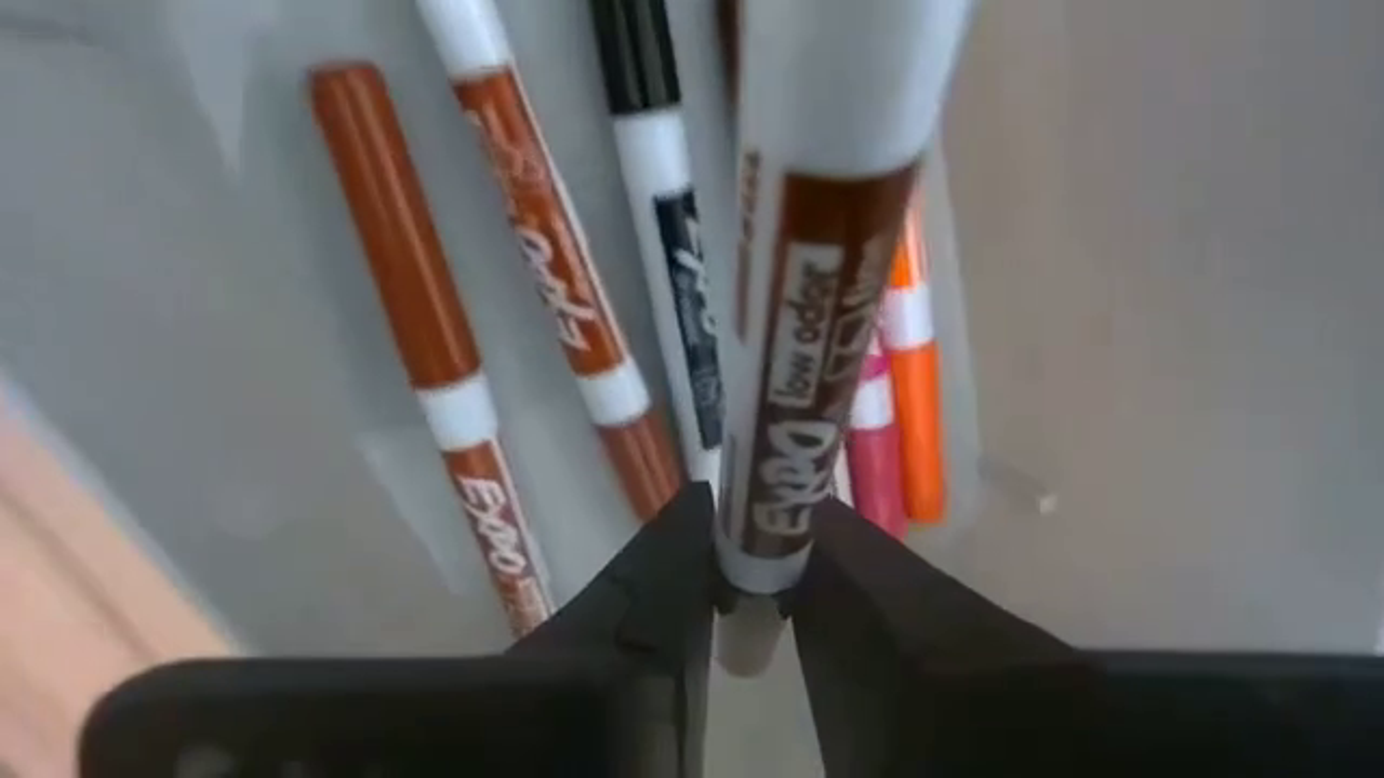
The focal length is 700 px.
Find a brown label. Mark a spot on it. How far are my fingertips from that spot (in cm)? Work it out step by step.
Where the fingertips would meet: at (753, 511), depth: about 10.9 cm
Brown label: at (491, 98), depth: about 9.8 cm
Ahead = object depth - fingertip depth = 9.8 - 10.9 = -1.1 cm
Right of the fingertips: about -3.8 cm
Down from the fingertips: about -6.0 cm
Total distance = sqrt(ahead^2 + right^2 + down^2) = sqrt((-1.1)^2 + (-3.8)^2 + (-6.0)^2) = 7.2 cm
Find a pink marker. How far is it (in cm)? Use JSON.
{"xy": [872, 431], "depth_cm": 14.7}
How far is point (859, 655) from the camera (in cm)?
7.1
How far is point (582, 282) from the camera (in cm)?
11.1
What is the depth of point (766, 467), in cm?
6.8
